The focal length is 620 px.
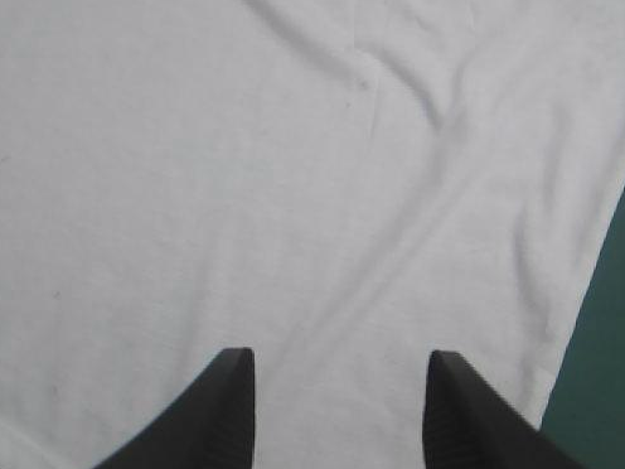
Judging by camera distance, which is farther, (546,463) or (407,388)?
(407,388)

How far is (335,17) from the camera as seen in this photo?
35.3 cm

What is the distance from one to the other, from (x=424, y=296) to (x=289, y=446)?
9.6 centimetres

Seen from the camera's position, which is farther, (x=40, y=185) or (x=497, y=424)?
(x=40, y=185)

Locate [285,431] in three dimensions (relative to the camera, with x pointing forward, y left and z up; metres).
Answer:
(0.298, 0.013, -0.094)

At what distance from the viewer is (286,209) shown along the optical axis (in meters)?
0.328

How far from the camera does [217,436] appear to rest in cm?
9.1

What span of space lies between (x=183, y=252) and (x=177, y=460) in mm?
258

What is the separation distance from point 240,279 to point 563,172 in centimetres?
17.1

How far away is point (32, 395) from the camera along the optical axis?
0.328 meters

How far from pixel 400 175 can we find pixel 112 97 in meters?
0.176

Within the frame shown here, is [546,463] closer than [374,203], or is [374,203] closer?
[546,463]

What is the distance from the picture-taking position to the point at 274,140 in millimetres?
340

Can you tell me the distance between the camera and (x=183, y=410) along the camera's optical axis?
0.307 feet

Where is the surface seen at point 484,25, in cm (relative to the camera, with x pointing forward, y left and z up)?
(33.2, -9.2, 11.2)

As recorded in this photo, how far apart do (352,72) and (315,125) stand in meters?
0.036

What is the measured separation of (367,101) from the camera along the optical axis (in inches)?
13.18

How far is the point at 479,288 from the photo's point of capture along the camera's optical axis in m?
0.299

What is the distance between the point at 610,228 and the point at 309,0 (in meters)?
0.206

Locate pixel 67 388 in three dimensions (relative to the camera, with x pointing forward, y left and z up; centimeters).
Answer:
(32.6, 12.5, -7.9)

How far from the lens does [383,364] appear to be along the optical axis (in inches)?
11.71
